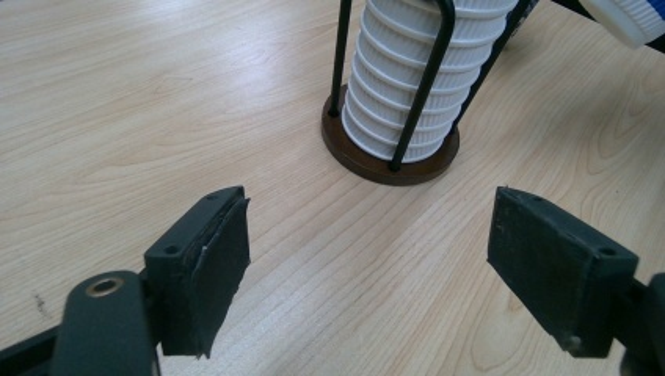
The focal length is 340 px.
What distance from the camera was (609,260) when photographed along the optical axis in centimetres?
6.3

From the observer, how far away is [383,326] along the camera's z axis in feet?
0.585

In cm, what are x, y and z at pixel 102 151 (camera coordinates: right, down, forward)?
(-15.0, -2.4, 22.1)

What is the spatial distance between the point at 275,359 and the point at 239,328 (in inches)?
0.93

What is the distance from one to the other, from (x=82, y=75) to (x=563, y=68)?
46.1cm

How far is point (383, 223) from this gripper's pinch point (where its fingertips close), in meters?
0.108

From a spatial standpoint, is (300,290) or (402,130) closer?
(300,290)

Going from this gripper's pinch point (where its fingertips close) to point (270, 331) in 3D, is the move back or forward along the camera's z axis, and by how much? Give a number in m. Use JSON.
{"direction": "forward", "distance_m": 0.057}

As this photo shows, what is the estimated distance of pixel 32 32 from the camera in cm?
28.3

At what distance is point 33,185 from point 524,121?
36.8cm

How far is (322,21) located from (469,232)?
26.5 centimetres

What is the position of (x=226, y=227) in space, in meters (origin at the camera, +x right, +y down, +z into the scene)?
(-0.026, 0.010, 0.083)

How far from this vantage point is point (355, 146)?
239 mm

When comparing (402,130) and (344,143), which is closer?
(402,130)

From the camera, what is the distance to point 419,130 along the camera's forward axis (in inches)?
8.24

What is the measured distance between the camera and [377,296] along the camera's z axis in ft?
0.617

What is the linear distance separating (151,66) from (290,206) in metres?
0.176

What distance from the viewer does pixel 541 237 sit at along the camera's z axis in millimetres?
77

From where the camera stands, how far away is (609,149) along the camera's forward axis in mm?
293

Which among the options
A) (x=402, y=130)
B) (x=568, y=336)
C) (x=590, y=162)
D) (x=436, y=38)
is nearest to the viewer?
(x=568, y=336)

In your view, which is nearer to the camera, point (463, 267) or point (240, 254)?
point (240, 254)

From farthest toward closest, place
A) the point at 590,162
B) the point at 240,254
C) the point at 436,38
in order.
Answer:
the point at 590,162 > the point at 436,38 > the point at 240,254

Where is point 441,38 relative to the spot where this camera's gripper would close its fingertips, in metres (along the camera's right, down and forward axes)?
(0.040, -0.075, 0.042)

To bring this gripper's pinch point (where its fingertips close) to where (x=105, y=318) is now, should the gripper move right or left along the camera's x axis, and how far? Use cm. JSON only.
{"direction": "left", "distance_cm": 4.7}

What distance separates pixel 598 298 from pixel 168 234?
88 mm

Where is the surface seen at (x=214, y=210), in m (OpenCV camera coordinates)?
(-0.028, 0.006, 0.082)

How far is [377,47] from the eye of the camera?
0.596 ft
